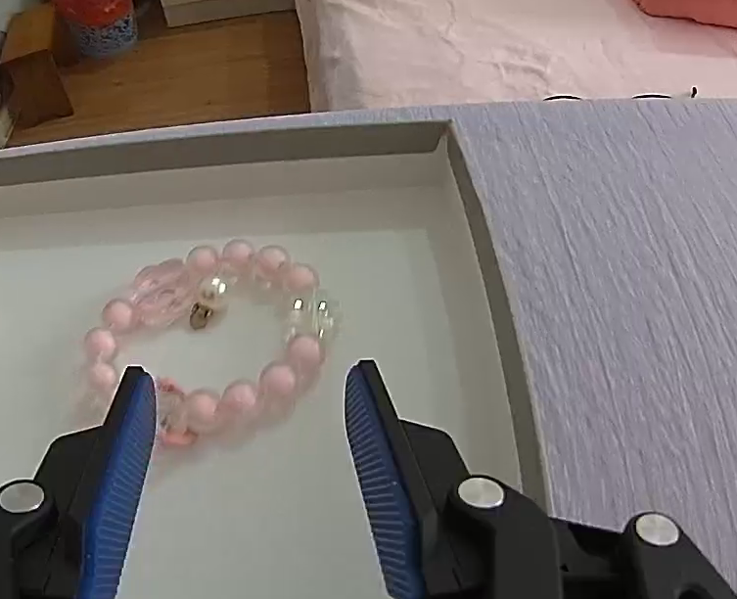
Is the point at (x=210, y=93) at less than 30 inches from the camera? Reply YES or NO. NO
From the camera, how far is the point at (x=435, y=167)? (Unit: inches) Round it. 9 inches
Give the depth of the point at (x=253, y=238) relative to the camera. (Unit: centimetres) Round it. 23 centimetres
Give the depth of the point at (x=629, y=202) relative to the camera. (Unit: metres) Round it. 0.25 metres
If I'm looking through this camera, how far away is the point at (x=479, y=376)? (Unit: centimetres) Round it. 19 centimetres
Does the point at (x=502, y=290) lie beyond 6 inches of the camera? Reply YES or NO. YES
